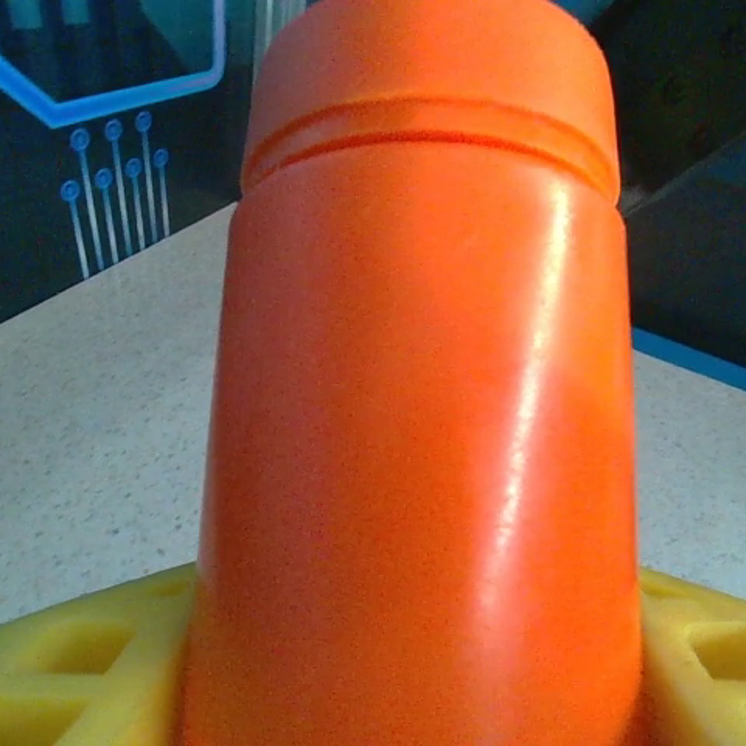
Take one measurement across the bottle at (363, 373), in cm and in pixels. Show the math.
Physical size ≈ 4.6 cm
Edge pixels: (216, 373), (631, 373)
Size in pixels = 631 - 216 = 415 px
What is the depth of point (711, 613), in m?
0.068
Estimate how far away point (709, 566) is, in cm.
42.1
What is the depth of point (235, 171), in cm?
71.6
